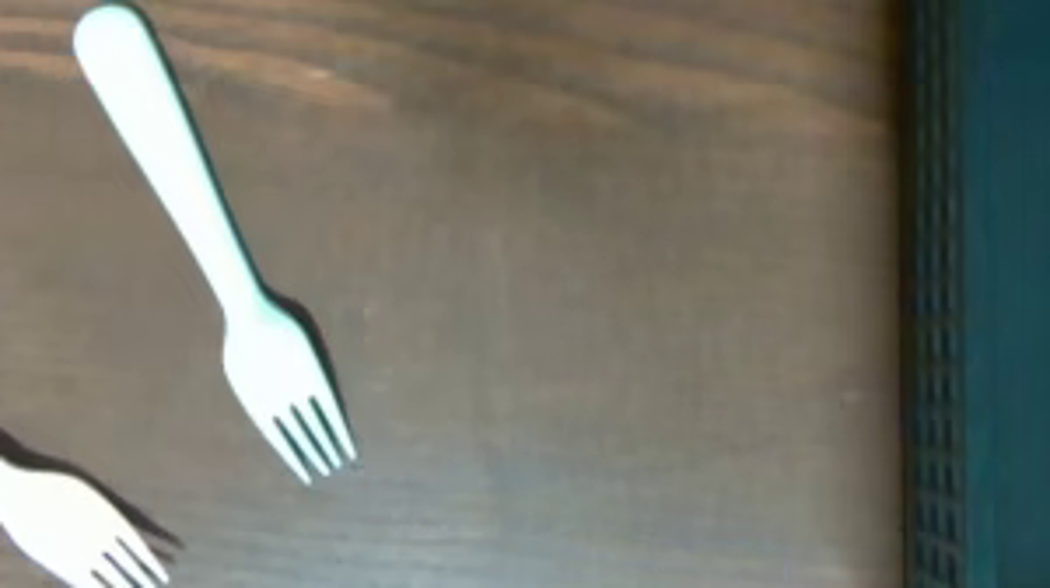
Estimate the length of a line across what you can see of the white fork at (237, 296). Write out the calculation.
Physical span ≈ 16.3 cm
Endpoints: (90, 11), (329, 475)
Span in pixels = sqrt((329 - 90)^2 + (475 - 11)^2) = 522 px
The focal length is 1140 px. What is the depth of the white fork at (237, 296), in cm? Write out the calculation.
Distance from the camera = focal length * physical span / span in pixels = 1140 * 16.3 / 522 = 35.6 cm
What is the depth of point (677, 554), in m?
0.349
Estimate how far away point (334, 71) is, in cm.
35.8
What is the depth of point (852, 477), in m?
0.354
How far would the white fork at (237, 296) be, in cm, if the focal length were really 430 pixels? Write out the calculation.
Distance from the camera = focal length * physical span / span in pixels = 430 * 16.3 / 522 = 13.4 cm
